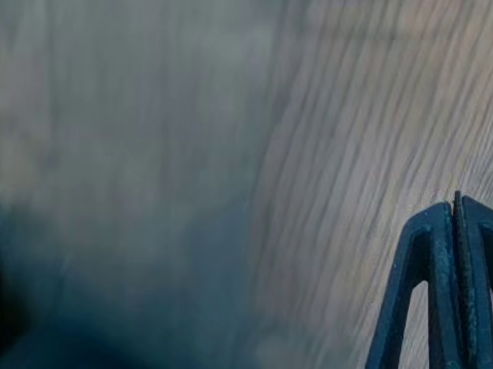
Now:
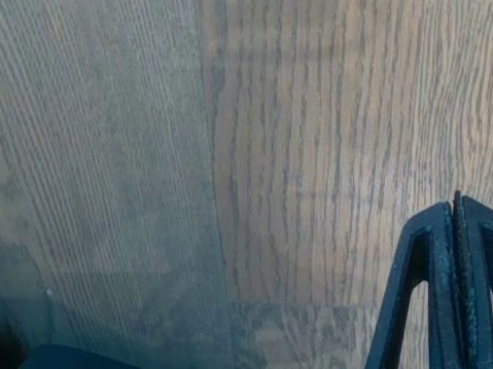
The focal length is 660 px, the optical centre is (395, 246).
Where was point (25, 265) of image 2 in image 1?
[47, 235]
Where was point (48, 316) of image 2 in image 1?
[59, 287]
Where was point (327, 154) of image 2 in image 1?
[371, 196]
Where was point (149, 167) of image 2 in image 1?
[193, 170]
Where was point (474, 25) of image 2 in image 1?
out of view
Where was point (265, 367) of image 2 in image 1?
out of view
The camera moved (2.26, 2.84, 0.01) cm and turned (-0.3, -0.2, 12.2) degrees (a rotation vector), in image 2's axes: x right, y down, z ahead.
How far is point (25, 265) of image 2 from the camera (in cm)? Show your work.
Match in image 1: (47, 235)
Lens distortion: small
With the camera's turn undone = (47, 235) rotated by (0.3, 0.2, -12.2) degrees = (55, 305)
Disparity in y = 305 - 265 = 40 px
Pixels from centre = 305 - 246 = 59 px
Depth = (focal length * move down - pixels from centre * move ahead) / disparity = (660 * 2.84 - 59 * 0.01) / 40 = (1874.4 - 0.59) / 40 = 1873.81 / 40 = 46.8 cm
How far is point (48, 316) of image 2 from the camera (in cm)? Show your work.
Match in image 1: (59, 287)
Lens distortion: small
With the camera's turn undone = (59, 287) rotated by (0.3, 0.2, -12.2) degrees = (78, 353)
Disparity in y = 353 - 316 = 37 px
Pixels from centre = 353 - 246 = 107 px
Depth = (focal length * move down - pixels from centre * move ahead) / disparity = (660 * 2.84 - 107 * 0.01) / 37 = (1874.4 - 1.07) / 37 = 1873.33 / 37 = 50.6 cm
